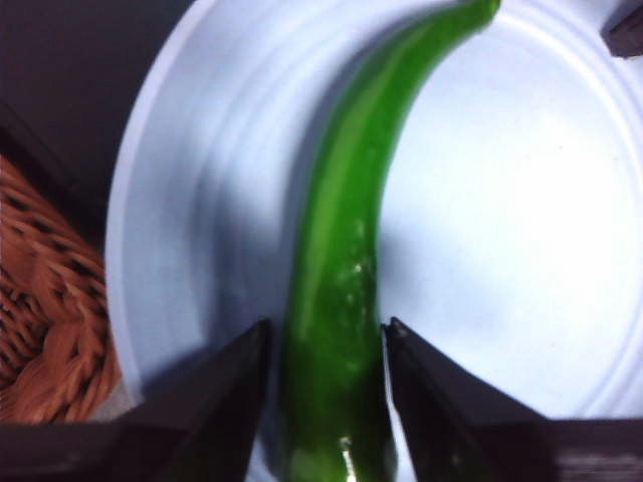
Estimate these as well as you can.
1. Would the blue plate at (201, 131) mostly fit inside a crop of the image's left half?
Options: no | yes
yes
2. Which side of the frame, left or right, holds the blue plate at (201, 131)?
Options: right | left
left
